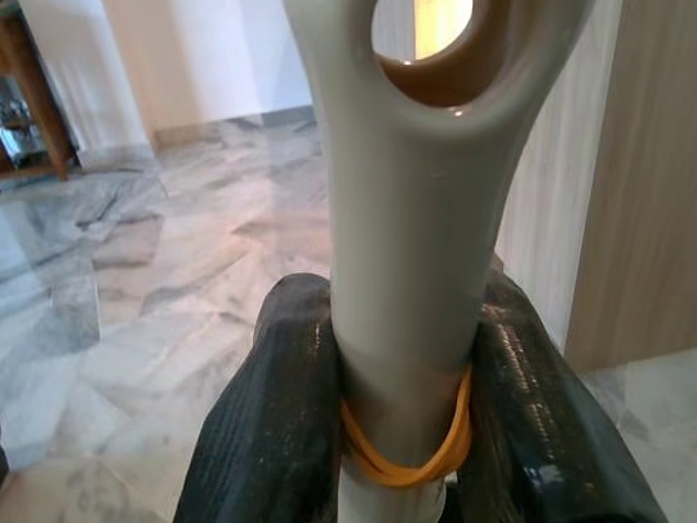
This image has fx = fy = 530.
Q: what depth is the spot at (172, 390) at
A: The depth is 117.6cm.
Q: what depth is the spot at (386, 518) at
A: The depth is 9.1cm.
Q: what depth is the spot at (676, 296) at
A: The depth is 100.6cm.
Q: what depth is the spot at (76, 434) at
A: The depth is 110.2cm.
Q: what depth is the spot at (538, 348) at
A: The depth is 7.3cm.
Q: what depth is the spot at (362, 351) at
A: The depth is 7.1cm.
